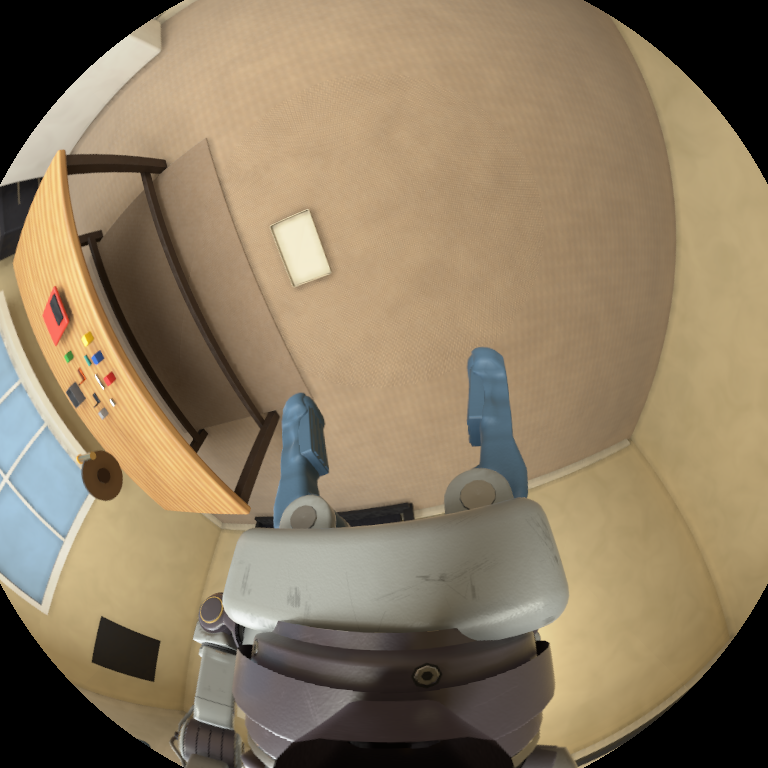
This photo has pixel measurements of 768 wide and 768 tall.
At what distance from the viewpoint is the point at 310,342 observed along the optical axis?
145.6 centimetres

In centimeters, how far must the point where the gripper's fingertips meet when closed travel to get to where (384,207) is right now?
126.9

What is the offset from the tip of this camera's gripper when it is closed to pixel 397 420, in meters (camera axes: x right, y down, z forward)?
(0.091, 0.252, 1.679)

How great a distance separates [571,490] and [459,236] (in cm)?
263.0

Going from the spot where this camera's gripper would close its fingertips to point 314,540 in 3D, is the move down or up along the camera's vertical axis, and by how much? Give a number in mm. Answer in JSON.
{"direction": "down", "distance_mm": 31}

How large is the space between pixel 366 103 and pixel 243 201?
800mm

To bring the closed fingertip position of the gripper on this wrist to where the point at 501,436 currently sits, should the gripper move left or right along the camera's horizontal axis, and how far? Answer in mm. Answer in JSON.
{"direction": "right", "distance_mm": 33}

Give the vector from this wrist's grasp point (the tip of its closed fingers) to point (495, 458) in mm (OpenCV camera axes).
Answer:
(29, 19, -55)

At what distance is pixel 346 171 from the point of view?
94.8cm

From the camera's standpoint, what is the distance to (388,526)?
0.047m

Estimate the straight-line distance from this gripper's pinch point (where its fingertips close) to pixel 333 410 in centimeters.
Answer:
166.1

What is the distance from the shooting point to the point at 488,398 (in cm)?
8.7

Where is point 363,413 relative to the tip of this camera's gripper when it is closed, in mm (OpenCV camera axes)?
(-142, 198, 1635)

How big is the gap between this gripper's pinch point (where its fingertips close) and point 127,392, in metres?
1.161

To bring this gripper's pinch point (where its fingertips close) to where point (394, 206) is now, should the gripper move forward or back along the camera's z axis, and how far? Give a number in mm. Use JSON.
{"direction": "forward", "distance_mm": 936}

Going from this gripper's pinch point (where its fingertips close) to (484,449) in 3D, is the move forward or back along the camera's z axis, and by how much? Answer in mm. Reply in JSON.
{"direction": "back", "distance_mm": 51}

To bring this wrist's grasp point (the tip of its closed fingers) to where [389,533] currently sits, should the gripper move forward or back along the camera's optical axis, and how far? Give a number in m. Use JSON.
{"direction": "back", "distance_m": 0.079}

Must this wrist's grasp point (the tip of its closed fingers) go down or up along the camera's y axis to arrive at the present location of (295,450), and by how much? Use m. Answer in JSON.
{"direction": "down", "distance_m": 0.024}

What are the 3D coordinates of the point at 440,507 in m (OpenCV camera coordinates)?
(0.590, 1.289, 2.471)

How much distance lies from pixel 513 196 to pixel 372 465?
211.5cm
